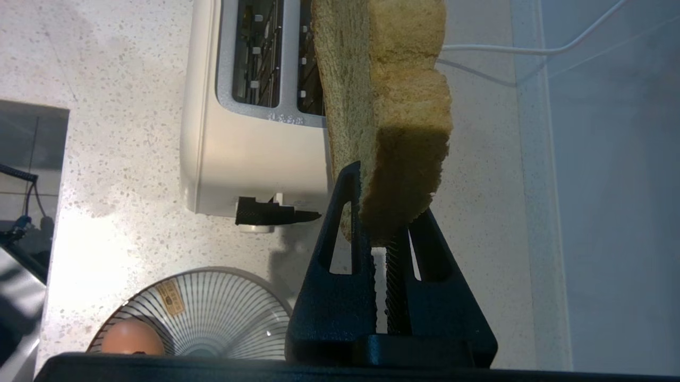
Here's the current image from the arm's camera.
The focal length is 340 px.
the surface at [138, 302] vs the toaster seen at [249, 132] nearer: The toaster seen at [249, 132].
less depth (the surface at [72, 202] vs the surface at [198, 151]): The surface at [198, 151].
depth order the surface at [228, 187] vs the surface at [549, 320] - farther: The surface at [549, 320].
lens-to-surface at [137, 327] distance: 27.1 cm.
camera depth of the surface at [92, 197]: 29.4 cm.
